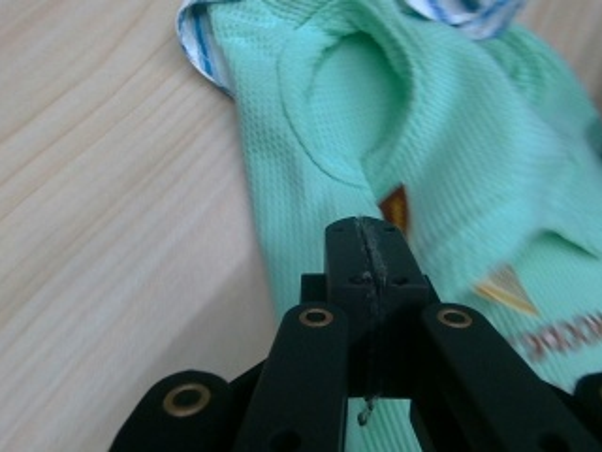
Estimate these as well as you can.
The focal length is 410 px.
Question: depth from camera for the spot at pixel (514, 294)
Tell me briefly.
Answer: The distance from the camera to the spot at pixel (514, 294) is 5.6 inches.

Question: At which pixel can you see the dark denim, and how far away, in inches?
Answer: I don't see the dark denim anywhere in the frame.

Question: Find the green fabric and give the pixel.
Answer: (461, 142)

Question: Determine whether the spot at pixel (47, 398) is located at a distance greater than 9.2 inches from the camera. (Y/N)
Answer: N.

